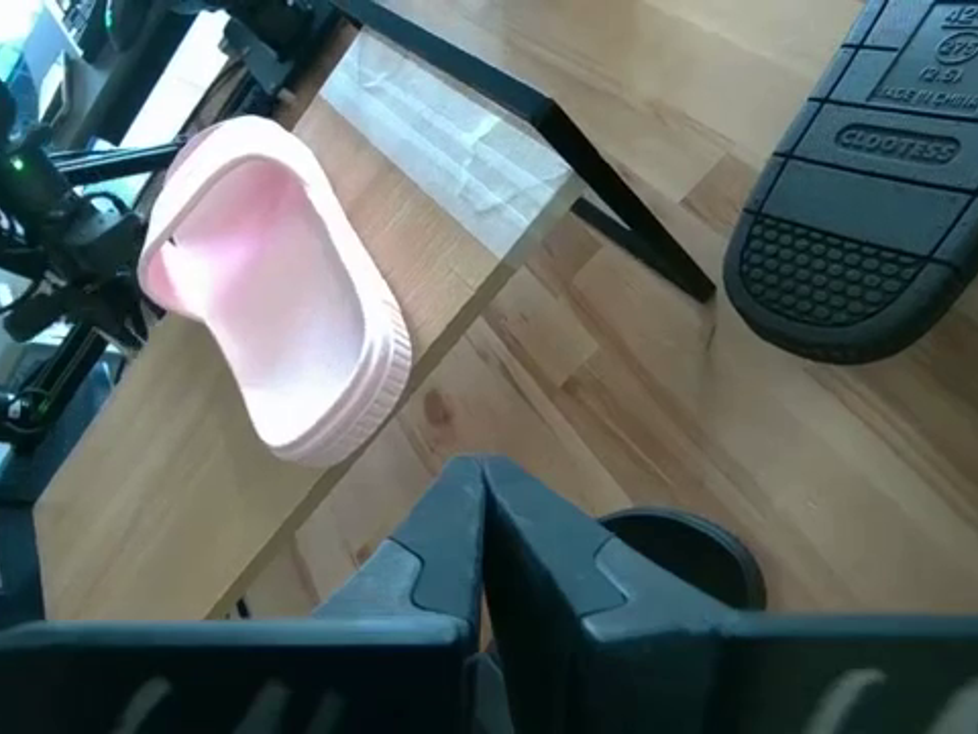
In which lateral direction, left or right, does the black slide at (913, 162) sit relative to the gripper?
right
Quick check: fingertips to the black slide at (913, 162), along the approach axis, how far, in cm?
15.8
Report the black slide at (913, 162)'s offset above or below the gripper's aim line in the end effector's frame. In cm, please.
up by 4.2
